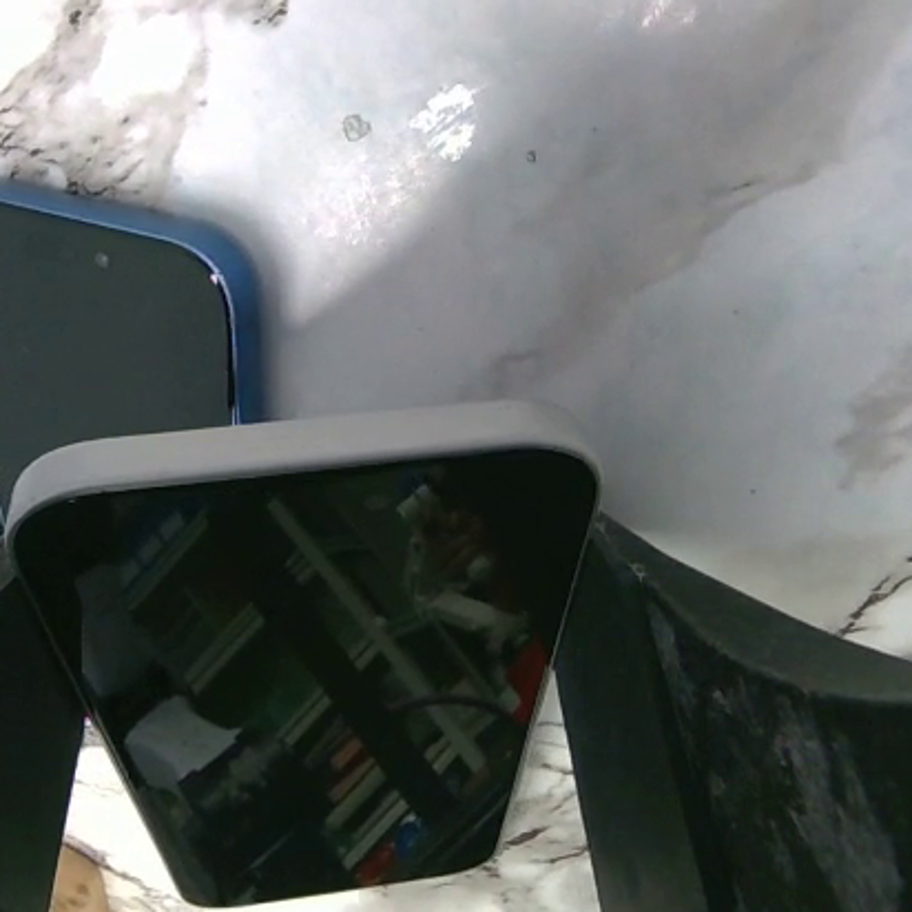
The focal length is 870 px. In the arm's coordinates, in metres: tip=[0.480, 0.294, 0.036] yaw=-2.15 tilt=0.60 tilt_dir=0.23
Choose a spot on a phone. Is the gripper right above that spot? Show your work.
Phone: pixel (105, 317)
Going straight down, the gripper lands at: (329, 509)
Error right in the image: about -0.050 m
Error up in the image: about 0.025 m
Image right, in the arm's axes = (cos(yaw), sin(yaw)) = (cos(-2.15), sin(-2.15)) = (-0.547, -0.837)
Image up, in the arm's axes = (-sin(yaw), cos(yaw)) = (0.837, -0.547)
Move = error right * image right + error up * image up = -0.050 * (-0.547, -0.837) + 0.025 * (0.837, -0.547) = (0.048, 0.028) m
Target = tip + move = (0.480, 0.294) + (0.048, 0.028) = (0.528, 0.322) m
Length of the move = sqrt(0.048^2 + 0.028^2) = 0.056 m
Lined up (within 0.02 m)? 0.056 >= 0.02, so no
